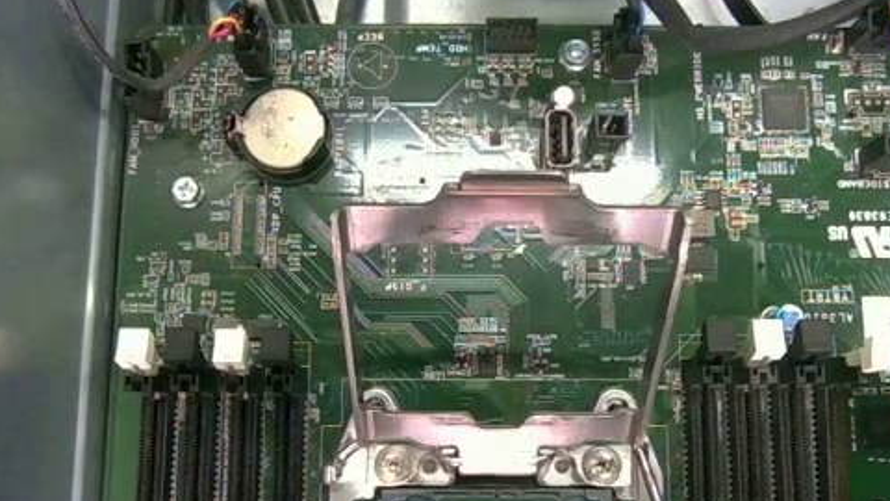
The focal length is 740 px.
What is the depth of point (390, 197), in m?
0.178
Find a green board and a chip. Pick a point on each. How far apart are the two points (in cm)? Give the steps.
Green board: pixel (505, 327), depth ≈ 17.3 cm
Chip: pixel (785, 102), depth ≈ 18.1 cm
Difference in the image plane ≈ 8.9 cm
Depth difference = 18.1 − 17.3 = 0.8 cm
Straight-line distance = √(difference in the image plane² + depth difference²) = √(8.9² + 0.8²) = 8.9 cm
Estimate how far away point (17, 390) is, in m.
0.141
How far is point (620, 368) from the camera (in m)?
0.172
